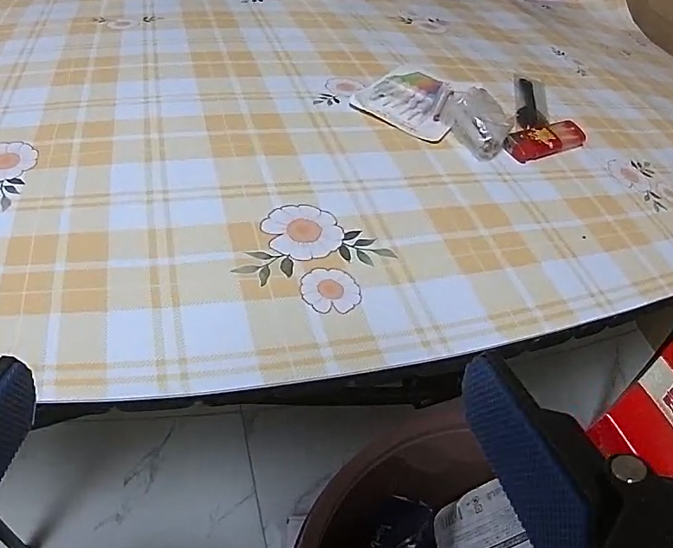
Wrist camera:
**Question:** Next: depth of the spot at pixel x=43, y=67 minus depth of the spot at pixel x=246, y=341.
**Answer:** approximately 13 centimeters

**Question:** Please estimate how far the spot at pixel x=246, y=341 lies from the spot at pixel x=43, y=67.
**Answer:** approximately 29 centimeters

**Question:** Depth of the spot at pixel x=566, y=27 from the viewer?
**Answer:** approximately 65 centimeters

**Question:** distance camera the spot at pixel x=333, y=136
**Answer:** approximately 32 centimeters

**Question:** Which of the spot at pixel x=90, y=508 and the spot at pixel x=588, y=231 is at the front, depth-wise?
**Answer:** the spot at pixel x=588, y=231

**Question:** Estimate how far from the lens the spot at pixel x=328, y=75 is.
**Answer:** approximately 38 centimeters

